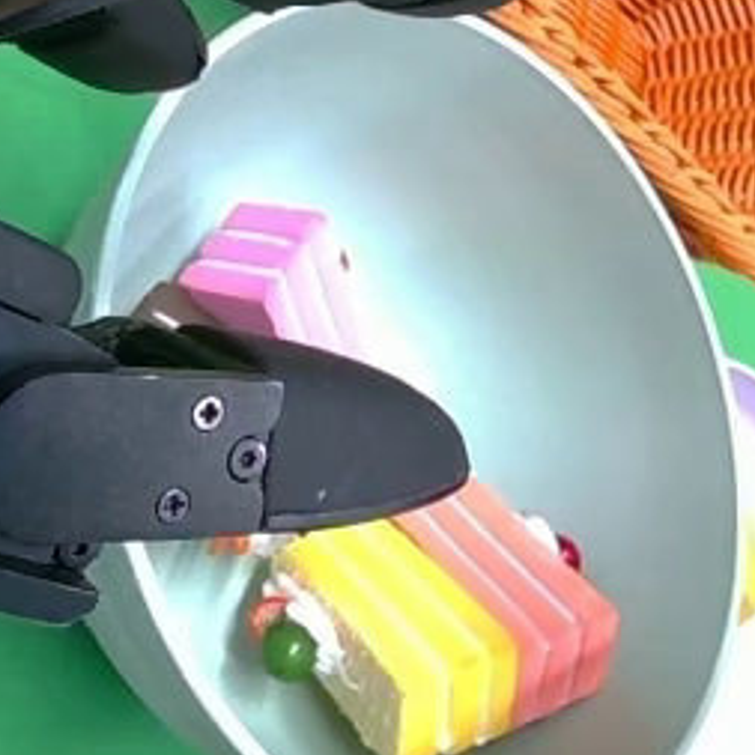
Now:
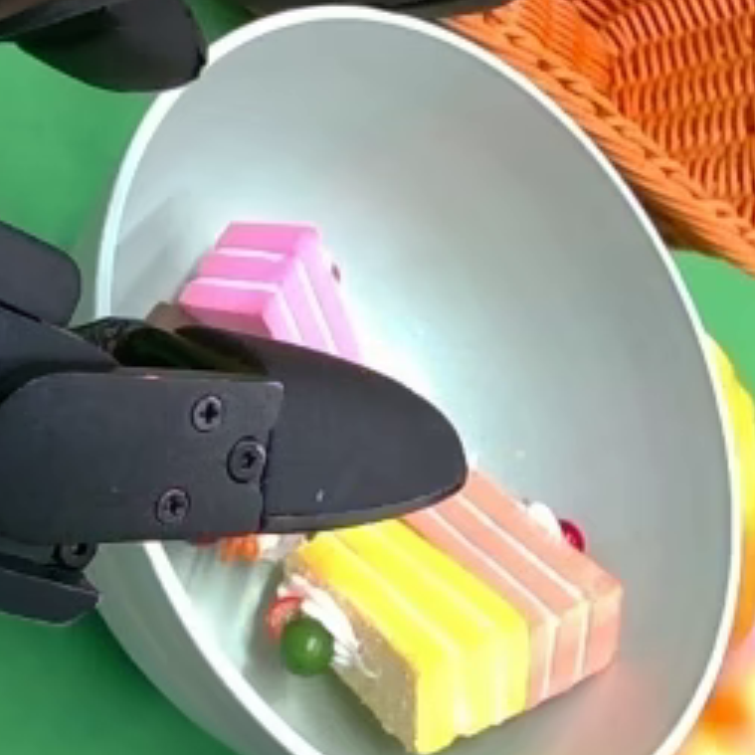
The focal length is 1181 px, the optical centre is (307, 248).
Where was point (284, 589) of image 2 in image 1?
[270, 589]
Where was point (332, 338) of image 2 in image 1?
[336, 331]
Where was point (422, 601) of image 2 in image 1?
[411, 614]
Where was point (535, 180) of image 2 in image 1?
[562, 183]
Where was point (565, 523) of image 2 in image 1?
[563, 540]
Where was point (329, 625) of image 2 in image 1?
[314, 630]
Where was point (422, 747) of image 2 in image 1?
out of view
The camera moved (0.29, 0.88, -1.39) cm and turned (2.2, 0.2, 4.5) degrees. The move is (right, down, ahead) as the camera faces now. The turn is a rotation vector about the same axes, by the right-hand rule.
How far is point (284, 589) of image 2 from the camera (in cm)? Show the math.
Match in image 1: (270, 589)
Lens distortion: small
Corrected for the turn = (270, 589) rotated by (-2.2, -0.2, -4.5) degrees = (294, 641)
Parallax in y = 641 - 589 = 52 px
Pixels from centre = 641 - 248 = 393 px
Depth = (focal length * move down - pixels from centre * move ahead) / parallax = (1181 * 0.88 - 393 * (-1.39)) / 52 = (1039.28 - (-546.27)) / 52 = 1585.55 / 52 = 30.5 cm
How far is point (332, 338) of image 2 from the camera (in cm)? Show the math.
Match in image 1: (336, 331)
Lens distortion: small
Corrected for the turn = (336, 331) rotated by (-2.2, -0.2, -4.5) degrees = (340, 374)
Parallax in y = 374 - 338 = 36 px
Pixels from centre = 374 - 248 = 126 px
Depth = (focal length * move down - pixels from centre * move ahead) / parallax = (1181 * 0.88 - 126 * (-1.39)) / 36 = (1039.28 - (-175.14)) / 36 = 1214.42 / 36 = 33.7 cm
